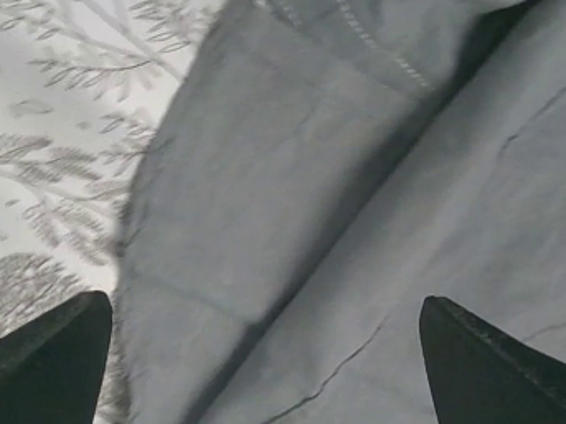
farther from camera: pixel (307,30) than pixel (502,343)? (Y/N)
Y.

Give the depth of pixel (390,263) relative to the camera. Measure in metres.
Approx. 0.257 m.

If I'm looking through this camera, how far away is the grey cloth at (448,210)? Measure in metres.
Approx. 0.264 m.

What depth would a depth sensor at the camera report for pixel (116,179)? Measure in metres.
Approx. 0.225 m.

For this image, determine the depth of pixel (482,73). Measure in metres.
Approx. 0.263 m.

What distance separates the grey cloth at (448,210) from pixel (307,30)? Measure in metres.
Approx. 0.091 m.

